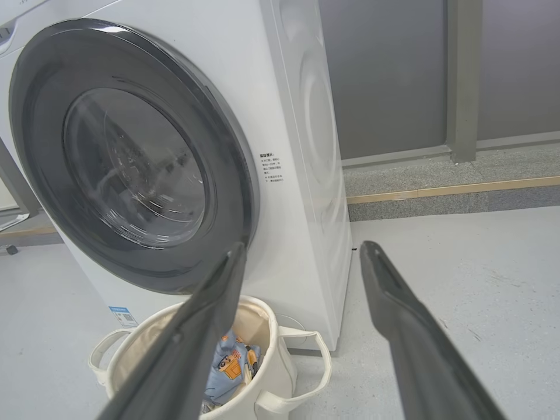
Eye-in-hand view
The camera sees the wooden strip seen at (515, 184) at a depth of 94.0 cm.
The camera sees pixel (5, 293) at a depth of 138.2 cm.
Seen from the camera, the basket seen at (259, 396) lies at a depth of 41.5 cm.
